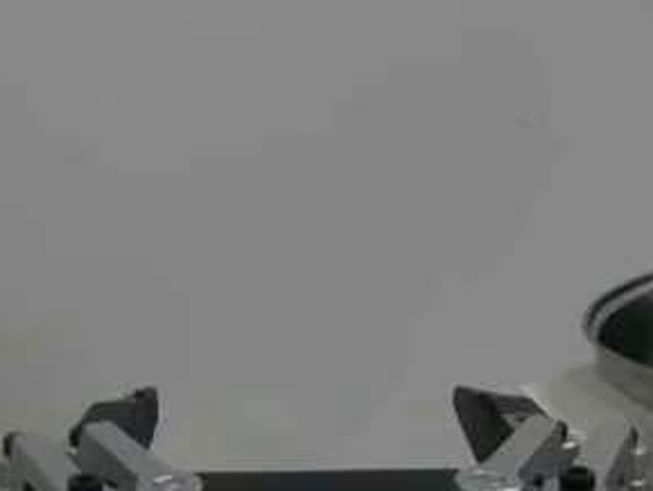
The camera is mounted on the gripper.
So how far away from us is point (114, 66) in this picture, in centimeters? -> 65
So how far away from us is point (358, 16) in this picture, in centimeters? -> 65
So how far away from us is point (89, 385) in this picture, in centimeters? -> 68
